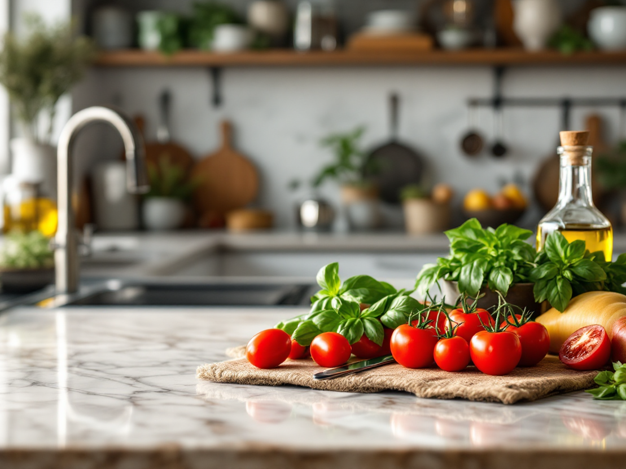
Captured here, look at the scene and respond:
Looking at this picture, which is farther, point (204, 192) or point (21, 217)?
point (204, 192)

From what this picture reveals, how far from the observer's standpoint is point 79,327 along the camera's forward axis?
1.24 meters

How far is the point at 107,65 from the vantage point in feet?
11.6

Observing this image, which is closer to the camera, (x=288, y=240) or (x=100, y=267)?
(x=100, y=267)

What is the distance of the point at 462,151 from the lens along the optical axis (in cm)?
351

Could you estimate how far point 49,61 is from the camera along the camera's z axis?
2746 millimetres

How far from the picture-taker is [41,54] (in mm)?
2723

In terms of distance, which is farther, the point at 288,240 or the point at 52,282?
the point at 288,240

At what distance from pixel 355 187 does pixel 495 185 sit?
690 mm

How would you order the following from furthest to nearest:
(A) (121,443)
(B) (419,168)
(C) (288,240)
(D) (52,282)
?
1. (B) (419,168)
2. (C) (288,240)
3. (D) (52,282)
4. (A) (121,443)

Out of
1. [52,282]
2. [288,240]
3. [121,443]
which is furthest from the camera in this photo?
[288,240]

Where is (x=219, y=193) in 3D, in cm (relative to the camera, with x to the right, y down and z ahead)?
(-45, -20, 359)

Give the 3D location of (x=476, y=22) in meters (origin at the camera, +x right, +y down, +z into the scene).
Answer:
(0.76, -0.98, 3.47)

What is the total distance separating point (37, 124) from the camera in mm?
2898

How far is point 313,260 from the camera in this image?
299cm

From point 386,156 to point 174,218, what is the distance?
1.02m

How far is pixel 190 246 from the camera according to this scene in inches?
107

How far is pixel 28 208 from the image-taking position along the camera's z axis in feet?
7.13

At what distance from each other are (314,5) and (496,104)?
3.14 ft

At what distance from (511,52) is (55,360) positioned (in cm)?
268

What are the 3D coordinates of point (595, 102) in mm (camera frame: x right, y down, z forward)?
(1313, -615, 3486)

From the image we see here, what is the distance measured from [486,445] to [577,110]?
125 inches

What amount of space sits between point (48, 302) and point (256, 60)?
199 cm
